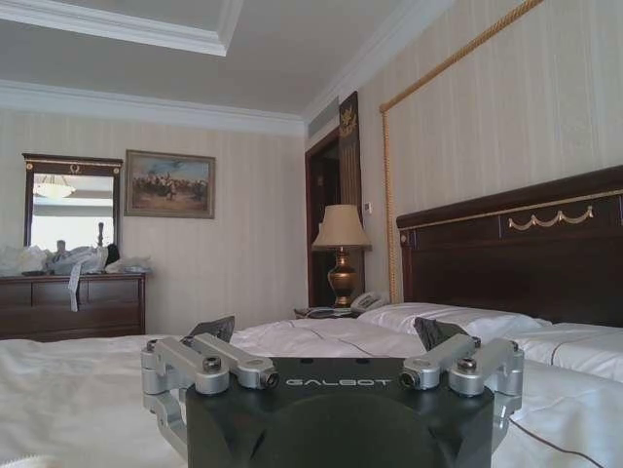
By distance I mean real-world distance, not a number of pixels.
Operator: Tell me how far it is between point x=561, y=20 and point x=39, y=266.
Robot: Approximately 3.53 m.
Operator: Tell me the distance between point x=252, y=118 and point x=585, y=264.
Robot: Approximately 3.33 m.
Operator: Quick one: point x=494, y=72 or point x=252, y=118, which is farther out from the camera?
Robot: Point x=252, y=118.
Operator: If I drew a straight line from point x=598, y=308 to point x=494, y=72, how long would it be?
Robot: Approximately 1.14 m.
